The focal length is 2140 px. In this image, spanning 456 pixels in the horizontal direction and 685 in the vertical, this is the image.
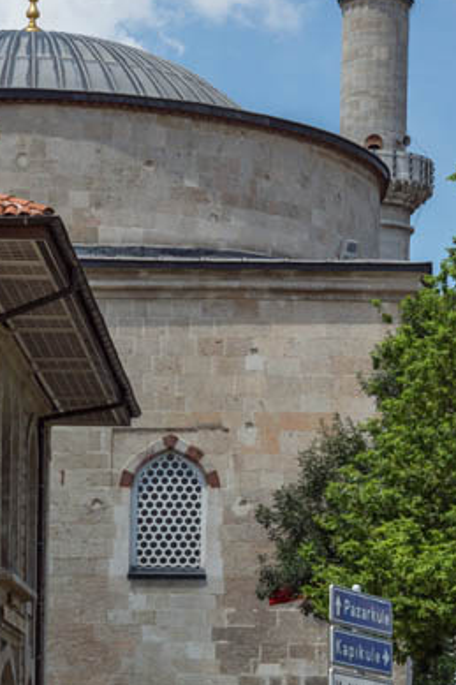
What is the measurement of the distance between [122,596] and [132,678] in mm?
1471

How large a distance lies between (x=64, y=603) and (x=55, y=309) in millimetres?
13626

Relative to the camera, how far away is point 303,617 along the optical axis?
121 feet

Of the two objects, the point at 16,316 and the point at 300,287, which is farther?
the point at 300,287

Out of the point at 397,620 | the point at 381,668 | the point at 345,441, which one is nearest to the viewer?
the point at 381,668

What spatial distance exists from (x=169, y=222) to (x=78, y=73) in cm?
419

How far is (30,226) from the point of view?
2148 centimetres

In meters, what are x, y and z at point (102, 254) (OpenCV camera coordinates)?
(-2.26, -1.59, 38.97)

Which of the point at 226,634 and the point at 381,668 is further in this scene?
the point at 226,634

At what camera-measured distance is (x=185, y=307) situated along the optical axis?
3847 centimetres

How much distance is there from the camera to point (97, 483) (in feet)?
125

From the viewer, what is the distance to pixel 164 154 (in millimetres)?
39983

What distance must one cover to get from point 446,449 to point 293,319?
10.5 meters

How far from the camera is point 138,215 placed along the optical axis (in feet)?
130

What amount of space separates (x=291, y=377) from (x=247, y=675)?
5324 mm

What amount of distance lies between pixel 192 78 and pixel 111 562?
11.8 meters

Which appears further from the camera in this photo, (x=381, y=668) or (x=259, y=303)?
(x=259, y=303)

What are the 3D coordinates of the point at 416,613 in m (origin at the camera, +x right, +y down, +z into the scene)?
(2.38, 3.42, 26.82)

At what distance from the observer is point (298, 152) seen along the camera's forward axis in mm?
41068

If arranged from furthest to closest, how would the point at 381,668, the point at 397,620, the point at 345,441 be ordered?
the point at 345,441
the point at 397,620
the point at 381,668

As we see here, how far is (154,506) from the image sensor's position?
37988 mm

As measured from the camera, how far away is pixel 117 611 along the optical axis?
3753 cm

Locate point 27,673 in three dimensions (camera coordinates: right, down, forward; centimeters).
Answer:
(-275, 453, 2912)
